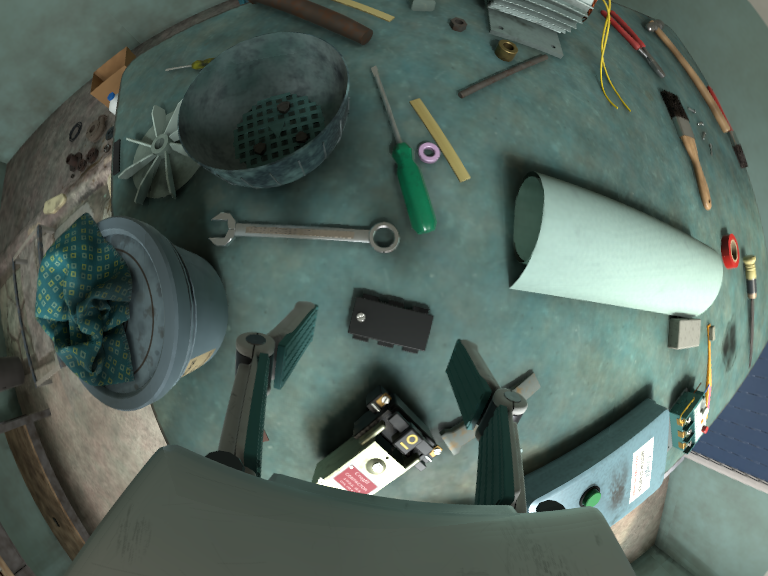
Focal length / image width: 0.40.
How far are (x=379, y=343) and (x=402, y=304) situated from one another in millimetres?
39

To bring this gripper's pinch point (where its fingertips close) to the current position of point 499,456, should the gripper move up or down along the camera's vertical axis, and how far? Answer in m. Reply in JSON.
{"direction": "down", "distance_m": 0.022}

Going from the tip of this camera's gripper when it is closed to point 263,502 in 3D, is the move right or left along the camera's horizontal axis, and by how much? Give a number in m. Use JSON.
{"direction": "left", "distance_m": 0.019}

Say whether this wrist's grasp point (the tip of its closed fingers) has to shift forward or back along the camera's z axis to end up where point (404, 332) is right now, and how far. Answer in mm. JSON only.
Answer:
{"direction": "forward", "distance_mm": 87}

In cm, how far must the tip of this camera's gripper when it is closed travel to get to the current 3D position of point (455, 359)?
4.3

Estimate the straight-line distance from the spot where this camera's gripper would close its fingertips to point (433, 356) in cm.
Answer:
11.0

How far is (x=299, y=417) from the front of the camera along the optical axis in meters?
0.257

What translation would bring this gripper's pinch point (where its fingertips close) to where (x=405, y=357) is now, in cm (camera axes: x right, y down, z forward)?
(1.9, 2.6, 9.6)

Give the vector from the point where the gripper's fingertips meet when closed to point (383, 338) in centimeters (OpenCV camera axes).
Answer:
(0.0, 0.7, 8.6)

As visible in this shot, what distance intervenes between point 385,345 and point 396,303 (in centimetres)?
3.7

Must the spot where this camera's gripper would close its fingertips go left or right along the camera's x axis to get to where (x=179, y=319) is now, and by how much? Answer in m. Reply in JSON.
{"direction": "left", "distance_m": 0.125}

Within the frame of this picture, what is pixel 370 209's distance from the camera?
0.879ft

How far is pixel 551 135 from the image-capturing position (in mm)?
283

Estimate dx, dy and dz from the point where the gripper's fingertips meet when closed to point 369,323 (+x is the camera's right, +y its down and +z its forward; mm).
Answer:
(-12, -6, 85)

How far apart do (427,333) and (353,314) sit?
0.065 metres

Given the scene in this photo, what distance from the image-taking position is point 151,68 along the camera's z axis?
0.853ft

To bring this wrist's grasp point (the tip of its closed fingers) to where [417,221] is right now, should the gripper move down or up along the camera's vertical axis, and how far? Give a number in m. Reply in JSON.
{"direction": "up", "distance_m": 0.091}

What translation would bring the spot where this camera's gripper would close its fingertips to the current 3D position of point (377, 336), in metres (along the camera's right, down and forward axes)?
(-0.005, 0.005, 0.085)

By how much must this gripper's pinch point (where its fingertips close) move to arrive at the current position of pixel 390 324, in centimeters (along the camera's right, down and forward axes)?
(0.5, -0.5, 8.6)

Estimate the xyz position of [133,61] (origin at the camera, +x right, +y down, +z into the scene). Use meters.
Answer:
(-0.379, -0.342, 0.259)
